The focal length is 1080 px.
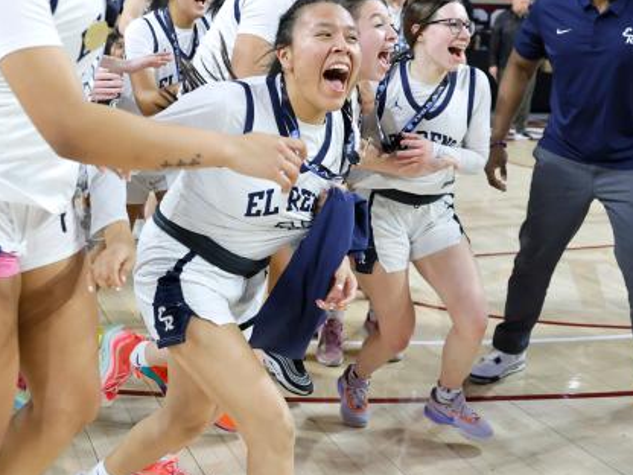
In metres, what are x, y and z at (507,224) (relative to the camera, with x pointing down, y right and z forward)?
(-0.10, 1.47, 8.32)

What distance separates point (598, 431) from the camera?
4.14 m

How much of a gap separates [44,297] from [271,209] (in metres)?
0.65

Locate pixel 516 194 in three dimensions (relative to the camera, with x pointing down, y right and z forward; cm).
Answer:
(-39, 181, 978)

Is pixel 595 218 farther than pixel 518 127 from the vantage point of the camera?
No

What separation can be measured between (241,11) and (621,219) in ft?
5.77

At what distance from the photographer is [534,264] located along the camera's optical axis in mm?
4553

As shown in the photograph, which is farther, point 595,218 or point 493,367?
point 595,218

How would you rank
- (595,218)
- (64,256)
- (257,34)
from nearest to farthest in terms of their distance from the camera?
(64,256) → (257,34) → (595,218)

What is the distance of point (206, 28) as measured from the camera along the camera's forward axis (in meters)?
5.28

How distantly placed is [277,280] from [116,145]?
84 centimetres

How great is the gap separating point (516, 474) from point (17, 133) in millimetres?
2299

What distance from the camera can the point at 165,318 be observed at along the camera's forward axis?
8.65ft

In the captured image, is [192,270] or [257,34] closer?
[192,270]

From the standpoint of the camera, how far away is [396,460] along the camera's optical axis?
3.82m

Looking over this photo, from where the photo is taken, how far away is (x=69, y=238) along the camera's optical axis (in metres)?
2.35

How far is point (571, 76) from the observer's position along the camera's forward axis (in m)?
4.36

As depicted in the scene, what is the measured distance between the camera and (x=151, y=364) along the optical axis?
13.3 feet

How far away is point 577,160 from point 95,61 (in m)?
2.64

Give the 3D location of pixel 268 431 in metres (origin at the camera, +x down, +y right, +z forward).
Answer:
(0.44, -0.11, 2.43)

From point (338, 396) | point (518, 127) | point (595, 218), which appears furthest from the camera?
point (518, 127)

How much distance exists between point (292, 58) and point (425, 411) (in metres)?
1.88

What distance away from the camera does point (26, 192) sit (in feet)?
7.12
